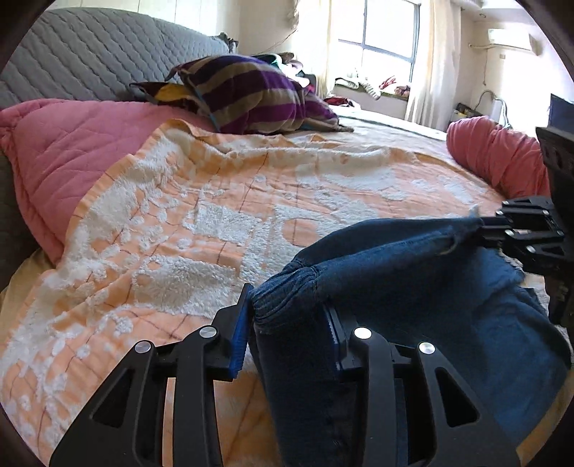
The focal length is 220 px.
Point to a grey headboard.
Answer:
(89, 50)

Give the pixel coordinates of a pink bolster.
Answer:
(494, 154)

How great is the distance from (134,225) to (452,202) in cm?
60.9

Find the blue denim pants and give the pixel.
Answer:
(412, 272)

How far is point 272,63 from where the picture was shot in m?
1.33

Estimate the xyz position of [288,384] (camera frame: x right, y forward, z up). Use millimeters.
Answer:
(2, 110, -88)

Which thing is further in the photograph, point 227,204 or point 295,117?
point 295,117

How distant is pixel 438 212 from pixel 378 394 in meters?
0.41

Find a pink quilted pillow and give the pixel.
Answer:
(72, 151)

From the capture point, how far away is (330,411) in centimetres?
10.5

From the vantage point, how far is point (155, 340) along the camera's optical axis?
0.484 feet

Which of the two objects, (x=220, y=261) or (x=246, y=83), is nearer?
(x=220, y=261)

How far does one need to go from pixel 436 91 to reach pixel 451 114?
0.39 meters

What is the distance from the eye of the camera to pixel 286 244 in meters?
0.26

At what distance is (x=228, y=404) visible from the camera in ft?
0.39

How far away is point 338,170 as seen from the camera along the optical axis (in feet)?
1.41

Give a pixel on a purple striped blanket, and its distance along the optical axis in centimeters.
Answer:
(250, 96), 46.8 centimeters

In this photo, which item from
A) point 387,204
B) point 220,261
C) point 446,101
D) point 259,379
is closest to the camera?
point 259,379

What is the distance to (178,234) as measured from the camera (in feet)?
0.84

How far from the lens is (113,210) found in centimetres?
22.2

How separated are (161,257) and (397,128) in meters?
1.26

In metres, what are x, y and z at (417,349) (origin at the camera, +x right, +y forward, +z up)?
(0.049, 0.062, -0.041)
